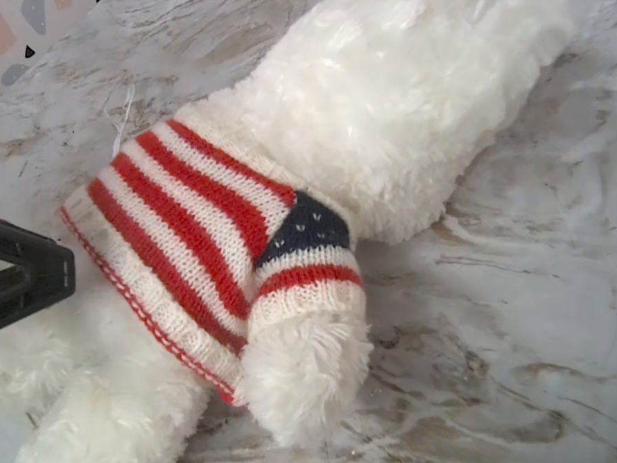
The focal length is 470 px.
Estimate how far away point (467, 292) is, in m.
0.225
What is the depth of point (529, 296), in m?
0.214
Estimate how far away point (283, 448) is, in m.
0.222
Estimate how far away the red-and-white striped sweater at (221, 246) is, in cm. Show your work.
Physical size ≈ 7.3 cm
Edges: (137, 314), (294, 187)
Size in the image = √((294 - 137)² + (314 - 187)²) = 202 px
Distance from the camera = focal length · physical size / size in the image = 470 · 7.3 / 202 = 17.0 cm
